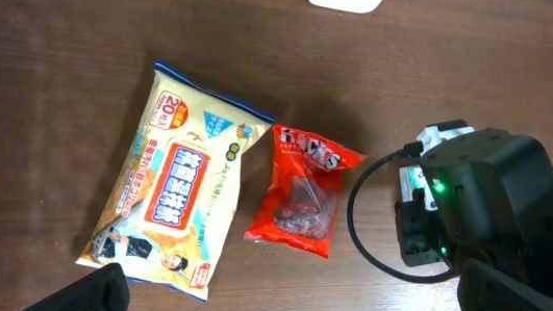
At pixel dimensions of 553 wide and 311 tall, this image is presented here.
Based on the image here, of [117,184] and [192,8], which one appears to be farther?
[192,8]

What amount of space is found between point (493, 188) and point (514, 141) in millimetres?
32

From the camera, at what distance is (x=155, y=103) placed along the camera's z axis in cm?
35.2

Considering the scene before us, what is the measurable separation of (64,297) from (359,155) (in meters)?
0.353

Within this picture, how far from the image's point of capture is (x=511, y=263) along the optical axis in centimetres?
18.9

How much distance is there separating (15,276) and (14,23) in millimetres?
258

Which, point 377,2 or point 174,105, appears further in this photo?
point 377,2

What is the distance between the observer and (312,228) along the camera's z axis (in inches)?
14.51

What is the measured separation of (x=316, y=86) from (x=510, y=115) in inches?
11.89

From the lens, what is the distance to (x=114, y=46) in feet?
1.241

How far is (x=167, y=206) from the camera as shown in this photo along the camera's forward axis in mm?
351

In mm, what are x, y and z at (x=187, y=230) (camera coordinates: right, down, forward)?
(-92, 78, 357)

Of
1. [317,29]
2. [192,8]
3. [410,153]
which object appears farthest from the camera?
[317,29]

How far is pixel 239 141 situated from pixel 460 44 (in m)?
0.347

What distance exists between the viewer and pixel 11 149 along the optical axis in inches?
14.01

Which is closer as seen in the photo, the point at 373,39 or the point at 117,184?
the point at 117,184

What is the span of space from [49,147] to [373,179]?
14.52 inches

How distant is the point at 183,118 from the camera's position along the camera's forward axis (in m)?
0.354

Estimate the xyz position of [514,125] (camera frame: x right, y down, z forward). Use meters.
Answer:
(0.353, -0.045, 0.477)

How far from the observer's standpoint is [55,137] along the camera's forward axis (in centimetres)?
36.4

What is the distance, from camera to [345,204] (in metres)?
0.421

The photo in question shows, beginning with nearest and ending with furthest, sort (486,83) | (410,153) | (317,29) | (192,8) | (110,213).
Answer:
(410,153) < (110,213) < (192,8) < (317,29) < (486,83)

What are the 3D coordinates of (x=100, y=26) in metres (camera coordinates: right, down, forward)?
(-0.189, -0.139, 0.376)
